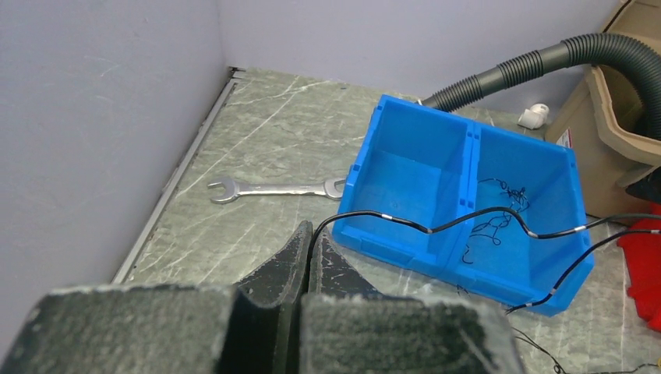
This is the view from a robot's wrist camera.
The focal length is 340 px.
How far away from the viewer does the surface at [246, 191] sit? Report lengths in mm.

531 millimeters

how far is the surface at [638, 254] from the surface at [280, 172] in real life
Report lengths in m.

0.567 meters

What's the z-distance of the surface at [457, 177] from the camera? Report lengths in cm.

46.5 centimeters

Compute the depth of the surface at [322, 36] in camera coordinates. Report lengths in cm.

67.5 centimeters

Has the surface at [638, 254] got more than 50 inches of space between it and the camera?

no

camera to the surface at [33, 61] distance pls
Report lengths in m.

0.303 meters

